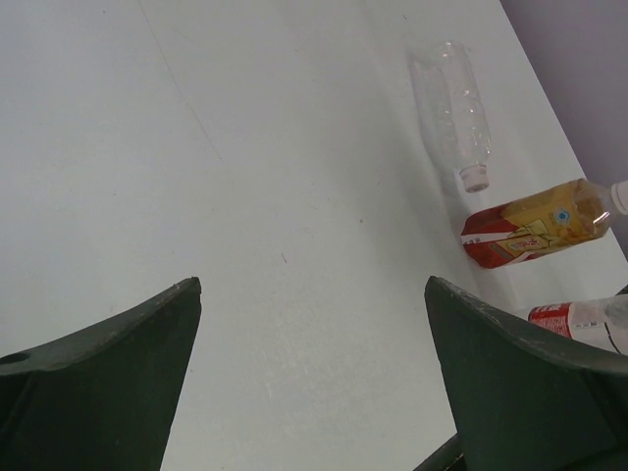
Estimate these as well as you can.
**Question:** The bottle at (572, 213) on the left side of the tool? Write 1 for yes and 0 for no.
**Answer:** 0

**Question:** how far do the fingers have to go forward to get to the bottle at (572, 213)
In millimeters, please.
**Answer:** 179mm

**Question:** Relative to the hand, does the white cap at (474, 177) fall on the left or right?
**Answer:** Right

**Question:** How far forward of the tool tip is the white cap at (474, 177), along the tool axis (millimeters)?
**Answer:** 277mm

